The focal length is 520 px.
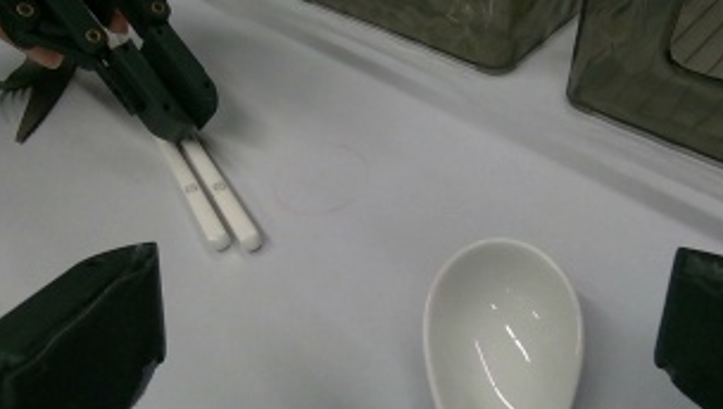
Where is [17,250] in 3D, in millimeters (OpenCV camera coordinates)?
(-142, 19, 210)

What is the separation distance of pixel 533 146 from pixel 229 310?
0.130 meters

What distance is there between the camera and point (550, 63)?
0.236 metres

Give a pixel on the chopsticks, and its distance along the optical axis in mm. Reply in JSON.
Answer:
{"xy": [210, 198], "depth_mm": 213}

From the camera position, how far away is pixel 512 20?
0.719 feet

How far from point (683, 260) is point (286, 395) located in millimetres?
114

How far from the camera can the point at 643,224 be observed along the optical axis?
0.172m

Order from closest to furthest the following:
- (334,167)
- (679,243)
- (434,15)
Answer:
(679,243)
(334,167)
(434,15)

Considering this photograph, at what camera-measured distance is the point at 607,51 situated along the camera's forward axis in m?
0.190

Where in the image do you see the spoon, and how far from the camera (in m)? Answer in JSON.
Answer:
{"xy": [500, 345], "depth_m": 0.148}

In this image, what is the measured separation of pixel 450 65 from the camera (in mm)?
245

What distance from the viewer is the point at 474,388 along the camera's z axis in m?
0.143

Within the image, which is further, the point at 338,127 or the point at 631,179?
the point at 338,127

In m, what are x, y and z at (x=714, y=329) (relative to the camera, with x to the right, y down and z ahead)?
(0.051, 0.018, 0.074)

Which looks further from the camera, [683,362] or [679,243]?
[679,243]

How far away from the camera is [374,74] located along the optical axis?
9.85 inches

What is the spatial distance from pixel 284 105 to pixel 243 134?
0.080 feet

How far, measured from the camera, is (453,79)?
23.9 centimetres
